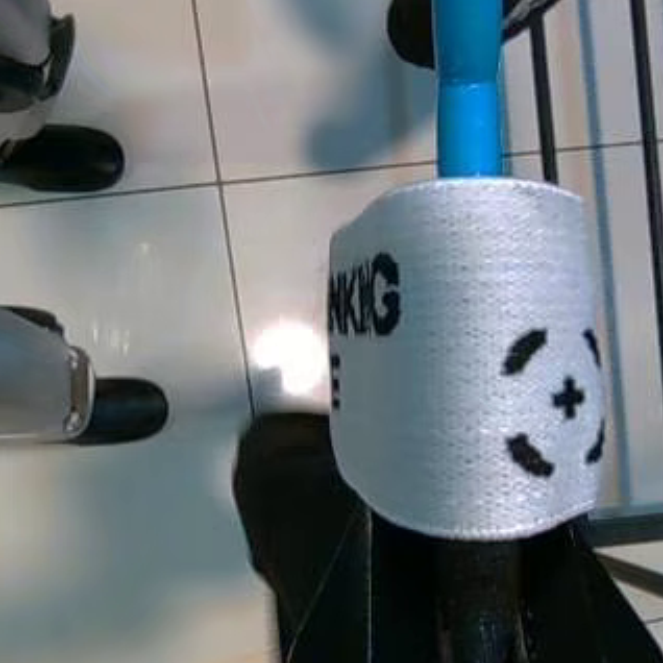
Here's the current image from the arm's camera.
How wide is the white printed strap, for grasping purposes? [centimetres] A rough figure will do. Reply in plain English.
3 cm or so.
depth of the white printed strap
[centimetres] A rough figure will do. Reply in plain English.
7 cm, roughly.
